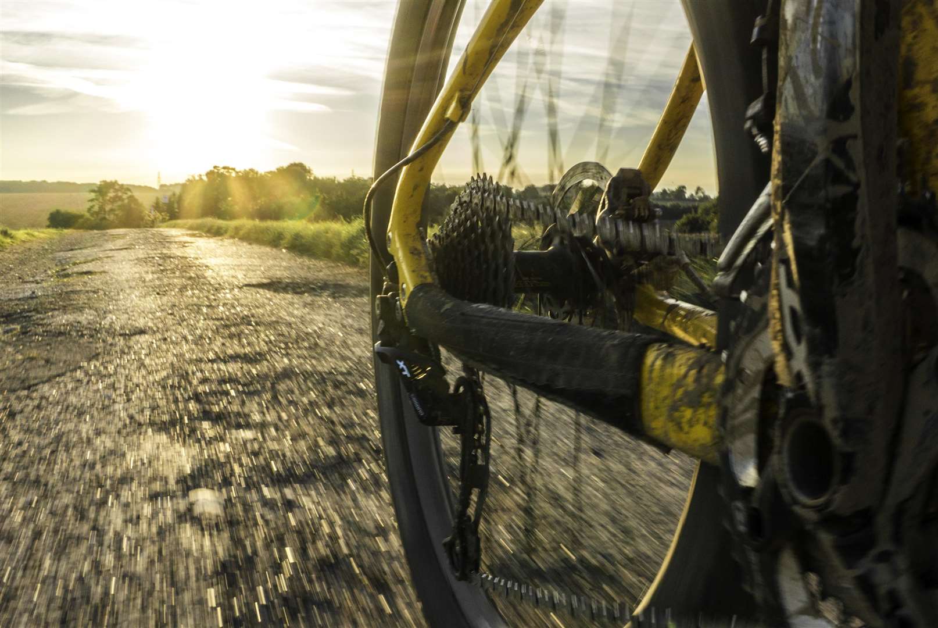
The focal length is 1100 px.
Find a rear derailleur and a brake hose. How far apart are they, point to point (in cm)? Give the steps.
Rear derailleur: pixel (444, 413), depth ≈ 66.1 cm
Brake hose: pixel (389, 175), depth ≈ 72.0 cm
Offset across the image ≈ 15.5 cm
Depth offset = 72.0 - 66.1 = 5.9 cm
Straight-line distance = sqrt(offset across the image^2 + depth offset^2) = sqrt(15.5^2 + 5.9^2) = 16.6 cm
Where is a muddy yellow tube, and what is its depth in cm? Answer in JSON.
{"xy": [682, 399], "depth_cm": 45.8}
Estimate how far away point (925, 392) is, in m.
0.400
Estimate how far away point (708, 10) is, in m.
0.469
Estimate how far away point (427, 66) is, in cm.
75.8
